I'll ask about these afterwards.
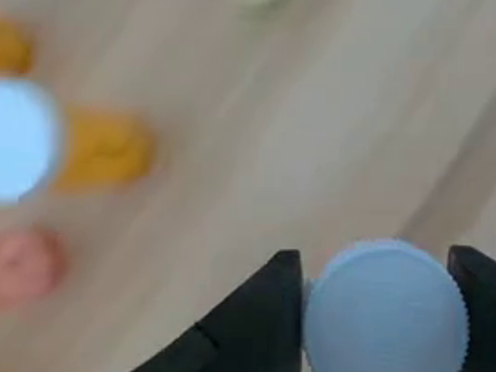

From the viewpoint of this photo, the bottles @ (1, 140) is 5.2 inches away.
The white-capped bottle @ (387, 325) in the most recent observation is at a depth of 3.5 inches.
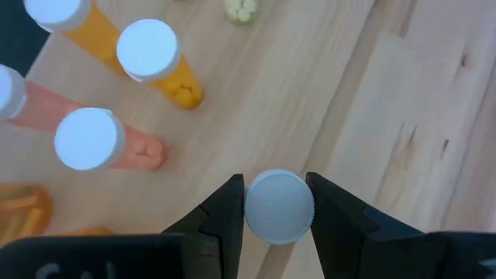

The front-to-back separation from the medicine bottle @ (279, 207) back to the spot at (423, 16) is 5.1 inches.
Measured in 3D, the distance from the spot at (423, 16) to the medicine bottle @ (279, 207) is 9.3 inches.
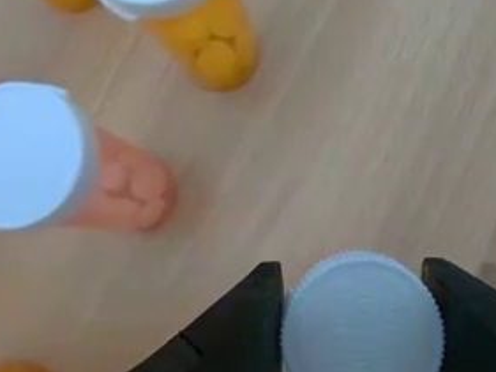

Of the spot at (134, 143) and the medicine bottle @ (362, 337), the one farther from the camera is the spot at (134, 143).
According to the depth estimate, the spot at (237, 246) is 6.2 inches from the camera.
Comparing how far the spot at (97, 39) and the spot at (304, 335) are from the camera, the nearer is the spot at (304, 335).
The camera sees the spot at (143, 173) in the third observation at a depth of 5.9 inches.
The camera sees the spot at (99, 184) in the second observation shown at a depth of 6.4 inches.
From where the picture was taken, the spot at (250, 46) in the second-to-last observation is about 6.8 inches away.
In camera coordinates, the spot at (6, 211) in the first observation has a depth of 8.0 inches.
